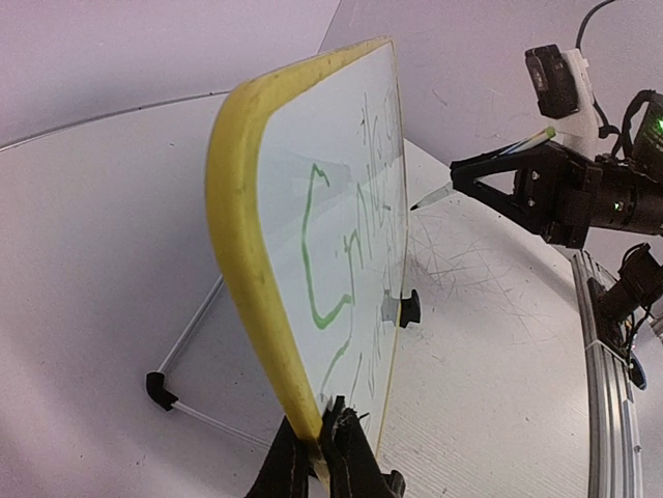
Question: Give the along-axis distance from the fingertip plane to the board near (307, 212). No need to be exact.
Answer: 1 cm forward.

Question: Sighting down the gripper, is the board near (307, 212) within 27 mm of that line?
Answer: no

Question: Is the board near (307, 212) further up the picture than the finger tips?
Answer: Yes.

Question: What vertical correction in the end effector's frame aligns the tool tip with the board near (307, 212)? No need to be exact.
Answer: 6 cm up.

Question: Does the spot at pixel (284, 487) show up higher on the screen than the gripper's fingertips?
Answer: No.

